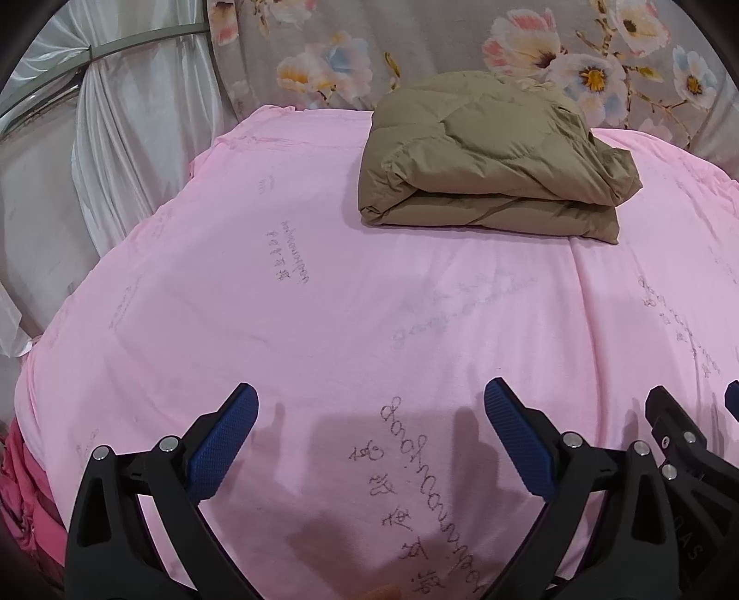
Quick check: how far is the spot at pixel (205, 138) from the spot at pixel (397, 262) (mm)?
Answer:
702 millimeters.
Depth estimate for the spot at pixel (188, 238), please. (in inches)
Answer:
12.0 inches.
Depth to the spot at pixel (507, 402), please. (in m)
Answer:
0.087 meters.
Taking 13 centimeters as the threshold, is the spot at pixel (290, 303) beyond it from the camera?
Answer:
Yes.
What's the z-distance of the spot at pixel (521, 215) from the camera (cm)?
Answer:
19.4 centimeters.
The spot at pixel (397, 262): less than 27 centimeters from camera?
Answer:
Yes.
